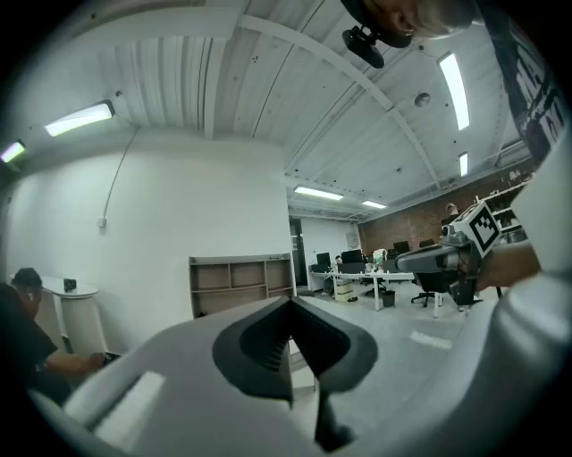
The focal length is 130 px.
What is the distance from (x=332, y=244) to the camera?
468.4cm

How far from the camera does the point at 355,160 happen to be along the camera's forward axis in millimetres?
2164

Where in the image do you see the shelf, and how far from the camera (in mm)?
(239, 280), 1124 mm

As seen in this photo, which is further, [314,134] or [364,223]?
[364,223]

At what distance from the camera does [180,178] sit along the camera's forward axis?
1.070 metres

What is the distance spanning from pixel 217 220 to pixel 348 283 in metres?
3.297

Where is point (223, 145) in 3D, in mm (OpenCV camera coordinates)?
(-757, -1015, 1349)

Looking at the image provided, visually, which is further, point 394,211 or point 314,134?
point 394,211

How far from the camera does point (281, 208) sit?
1488 millimetres

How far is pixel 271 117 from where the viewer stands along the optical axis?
1.338 metres

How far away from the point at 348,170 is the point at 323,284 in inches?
132.09

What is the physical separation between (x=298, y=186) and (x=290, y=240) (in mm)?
1145

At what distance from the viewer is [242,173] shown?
1373 mm

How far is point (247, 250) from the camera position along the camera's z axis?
1.215 m

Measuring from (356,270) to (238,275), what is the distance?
8.137 ft

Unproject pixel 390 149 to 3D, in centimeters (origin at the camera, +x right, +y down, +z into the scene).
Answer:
(180.1, -143.2, 182.1)

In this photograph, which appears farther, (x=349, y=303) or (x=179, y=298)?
(x=349, y=303)

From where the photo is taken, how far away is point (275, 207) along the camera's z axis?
1455 millimetres
